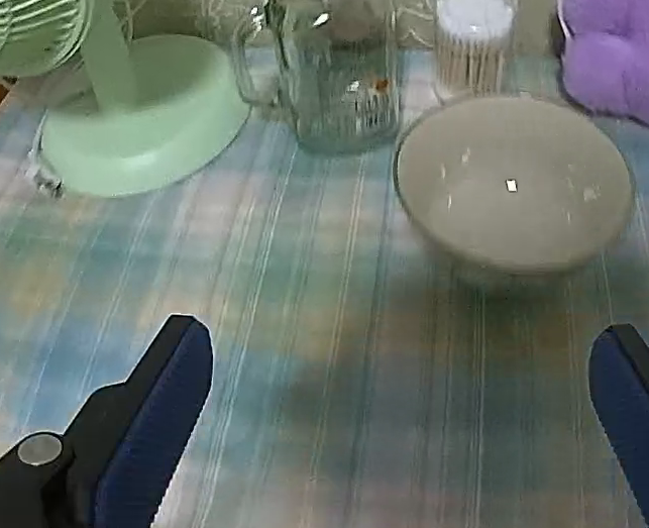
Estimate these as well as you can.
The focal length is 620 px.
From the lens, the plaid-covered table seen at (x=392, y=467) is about 292 mm away.
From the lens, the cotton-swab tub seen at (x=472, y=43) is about 379 mm away.
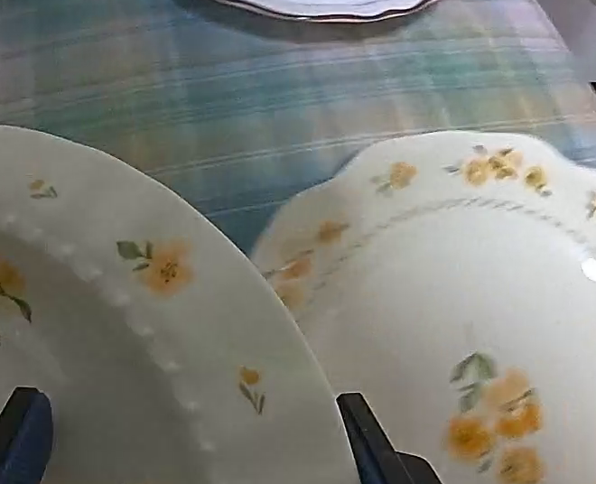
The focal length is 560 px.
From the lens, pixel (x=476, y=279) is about 212 mm away.
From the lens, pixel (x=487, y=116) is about 257 mm away.
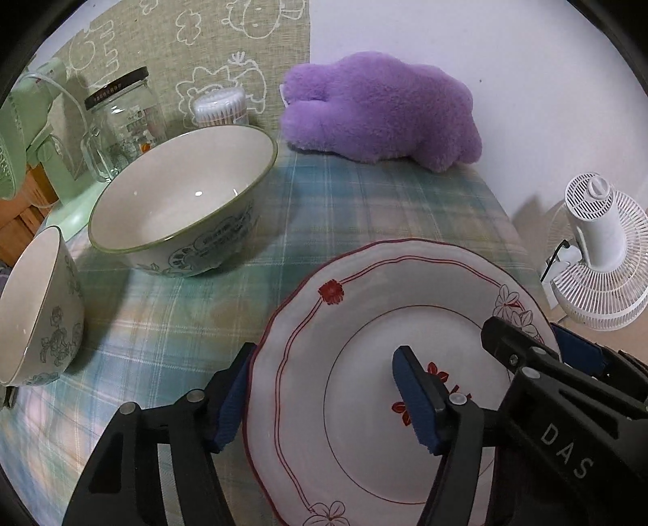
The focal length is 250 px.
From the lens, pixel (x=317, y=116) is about 202 mm away.
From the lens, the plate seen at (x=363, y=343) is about 127 mm away.
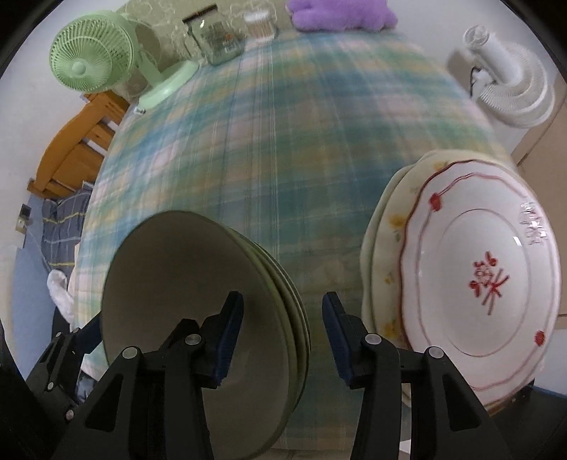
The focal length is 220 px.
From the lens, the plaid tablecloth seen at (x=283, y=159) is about 209 mm away.
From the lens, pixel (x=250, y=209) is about 203 mm away.
